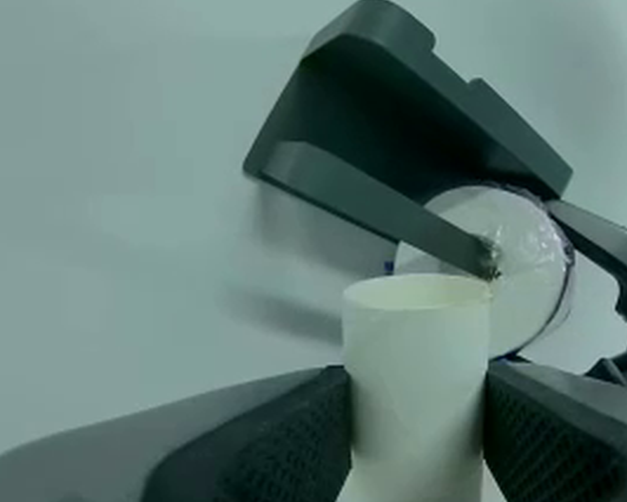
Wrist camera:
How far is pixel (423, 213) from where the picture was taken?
It's about 0.16 meters away.
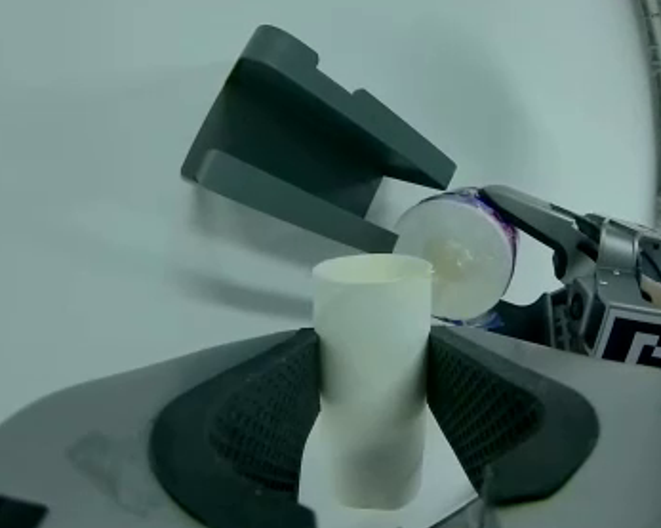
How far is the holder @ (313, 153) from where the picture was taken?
It's about 0.23 meters away.
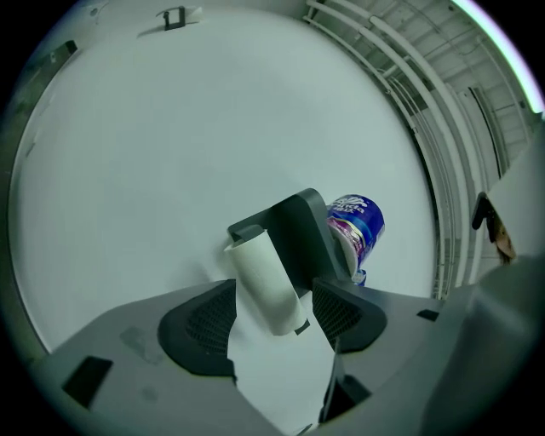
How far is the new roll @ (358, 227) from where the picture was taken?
It's about 0.13 meters away.
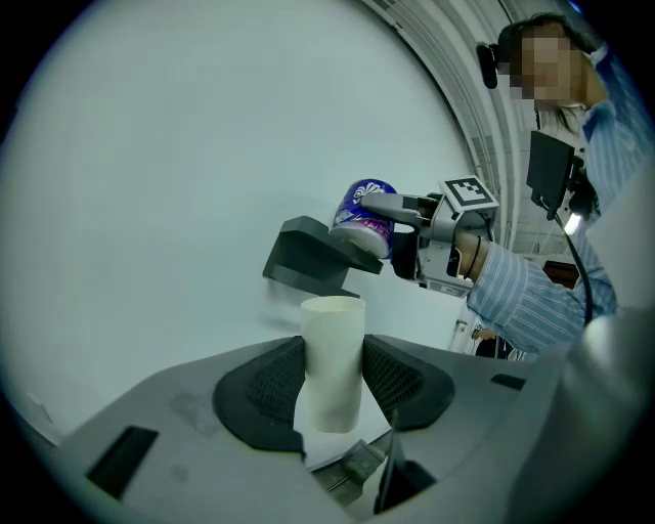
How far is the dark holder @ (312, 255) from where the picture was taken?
It's about 0.28 meters away.
